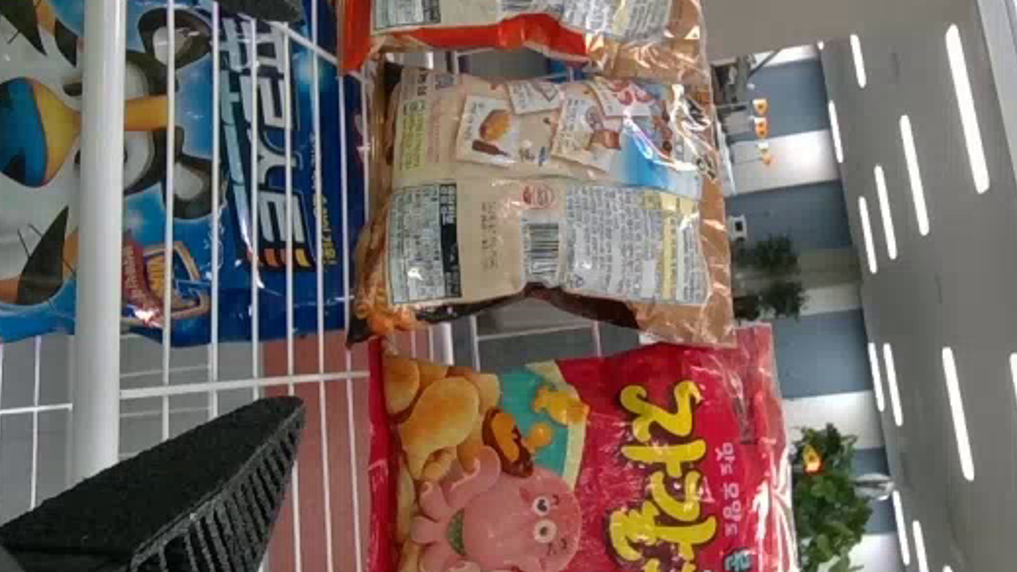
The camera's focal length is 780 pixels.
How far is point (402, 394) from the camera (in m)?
0.38
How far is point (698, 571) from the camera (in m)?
0.36
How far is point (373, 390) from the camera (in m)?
0.39
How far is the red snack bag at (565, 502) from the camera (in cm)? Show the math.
Physical size: about 20.9 cm
Endpoints: (373, 502), (788, 502)
Apparent size = 788 - 373 = 415 px
Distance from the camera = focal length * physical size / apparent size = 780 * 20.9 / 415 = 39.3 cm
